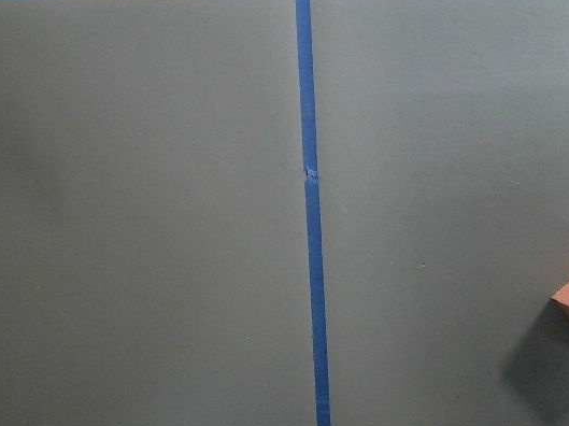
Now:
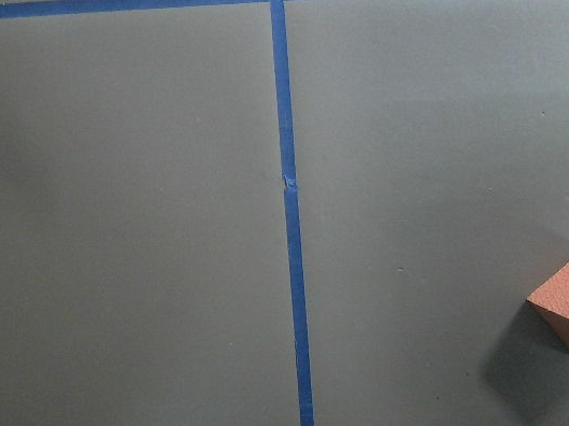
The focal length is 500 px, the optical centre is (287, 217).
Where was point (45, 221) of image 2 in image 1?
[58, 209]
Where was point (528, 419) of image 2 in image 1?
[549, 419]
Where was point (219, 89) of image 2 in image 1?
[240, 76]
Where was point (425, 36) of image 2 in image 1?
[454, 23]
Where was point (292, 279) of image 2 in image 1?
[311, 273]
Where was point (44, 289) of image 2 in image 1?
[57, 279]
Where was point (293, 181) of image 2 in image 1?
[314, 172]
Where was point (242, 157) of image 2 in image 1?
[262, 146]
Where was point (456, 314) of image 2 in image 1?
[479, 312]
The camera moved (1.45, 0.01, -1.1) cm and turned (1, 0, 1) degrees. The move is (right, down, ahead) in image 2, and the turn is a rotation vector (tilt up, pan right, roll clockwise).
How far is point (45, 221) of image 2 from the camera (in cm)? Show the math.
Match in image 1: (58, 209)
Lens distortion: small
With the camera's turn undone = (58, 209) rotated by (-1, 0, -1) degrees = (58, 222)
Disparity in x = 58 − 45 = 13 px
Pixels from centre = 58 − 287 = -229 px
Depth = (focal length × move right − pixels from centre × move ahead) ÷ disparity = (500 × 1.45 − (-229) × (-1.1)) ÷ 13 = (725 − 251.9) ÷ 13 = 473.1 ÷ 13 = 36.4 cm
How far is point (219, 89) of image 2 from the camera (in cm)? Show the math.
Match in image 1: (240, 76)
Lens distortion: small
With the camera's turn undone = (240, 76) rotated by (-1, 0, -1) degrees = (238, 86)
Disparity in x = 238 − 219 = 19 px
Pixels from centre = 238 − 287 = -49 px
Depth = (focal length × move right − pixels from centre × move ahead) ÷ disparity = (500 × 1.45 − (-49) × (-1.1)) ÷ 19 = (725 − 53.9) ÷ 19 = 671.1 ÷ 19 = 35.3 cm
